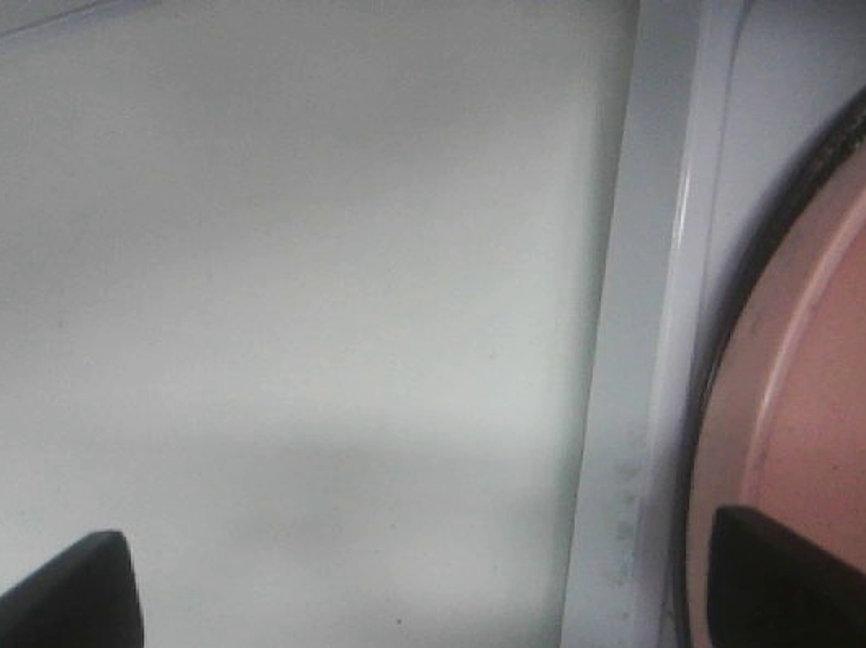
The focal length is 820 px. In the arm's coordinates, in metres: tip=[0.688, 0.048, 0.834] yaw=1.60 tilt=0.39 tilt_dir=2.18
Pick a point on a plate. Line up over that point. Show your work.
Plate: at (829, 460)
Spot straight below the gripper: (293, 441)
Offset right in the picture: about 0.094 m
Offset up in the picture: about 0.005 m, after correcting for the viewing angle (in raw pixels, the point is below the landing spot)
Picture right, in the arm's axes = (cos(yaw), sin(yaw)) = (cos(1.60), sin(1.60)) = (-0.029, 1.000)
Picture up, in the arm's axes = (-sin(yaw), cos(yaw)) = (-1.000, -0.029)
Move = offset right * picture right + offset up * picture up = 0.094 * (-0.029, 1.000) + 0.005 * (-1.000, -0.029) = (-0.008, 0.094) m
Target = tip + move = (0.688, 0.048) + (-0.008, 0.094) = (0.680, 0.142) m
Length of the move = sqrt((-0.008)^2 + 0.094^2) = 0.094 m
Lined up before moving (within 0.02 m)? 0.094 >= 0.02, so no
